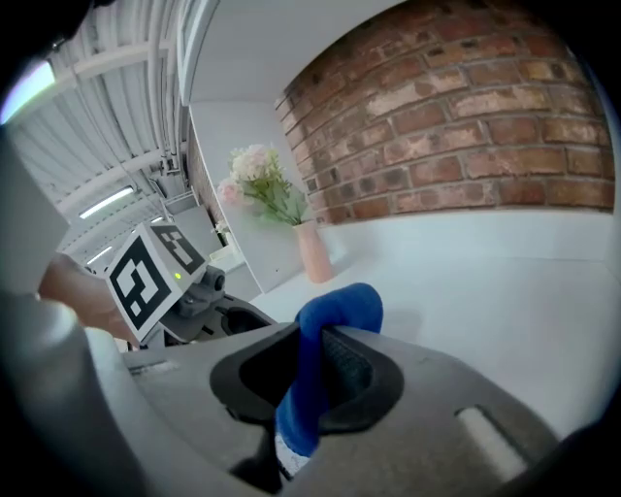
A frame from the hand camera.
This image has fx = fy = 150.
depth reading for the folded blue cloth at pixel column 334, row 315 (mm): 102
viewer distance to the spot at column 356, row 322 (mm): 105
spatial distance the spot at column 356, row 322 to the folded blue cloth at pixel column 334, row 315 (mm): 21
